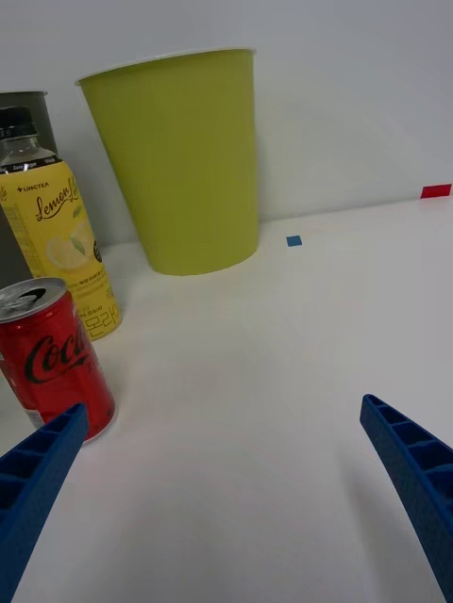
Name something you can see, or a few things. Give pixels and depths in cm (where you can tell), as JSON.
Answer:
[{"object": "light green bin", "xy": [183, 162], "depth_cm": 39.1}, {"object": "gray bin", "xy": [42, 122]}, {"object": "short red can", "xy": [54, 361], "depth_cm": 21.2}, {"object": "yellow bottle", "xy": [59, 243], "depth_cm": 31.2}]

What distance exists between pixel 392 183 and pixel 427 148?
0.066m

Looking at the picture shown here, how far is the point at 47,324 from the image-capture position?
8.07 inches

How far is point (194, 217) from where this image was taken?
1.394 ft

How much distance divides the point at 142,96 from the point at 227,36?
21.9 cm

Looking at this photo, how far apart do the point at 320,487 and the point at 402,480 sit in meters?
0.096

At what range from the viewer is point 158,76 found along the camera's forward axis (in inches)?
13.50

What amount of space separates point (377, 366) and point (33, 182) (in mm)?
298

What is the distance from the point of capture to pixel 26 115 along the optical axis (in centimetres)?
29.1

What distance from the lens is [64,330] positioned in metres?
0.213

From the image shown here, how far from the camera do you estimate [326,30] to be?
0.480 m

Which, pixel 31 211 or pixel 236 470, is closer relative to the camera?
pixel 236 470

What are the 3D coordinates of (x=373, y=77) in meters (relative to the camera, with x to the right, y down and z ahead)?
(0.205, -0.311, 0.506)

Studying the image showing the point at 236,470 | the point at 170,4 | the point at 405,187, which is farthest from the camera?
the point at 405,187

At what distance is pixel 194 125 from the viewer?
0.374 m

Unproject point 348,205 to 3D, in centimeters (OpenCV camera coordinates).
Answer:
(20.0, -15.7, 59.9)

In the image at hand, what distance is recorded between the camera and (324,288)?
1.252 feet

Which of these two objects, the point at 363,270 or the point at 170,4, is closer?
the point at 363,270
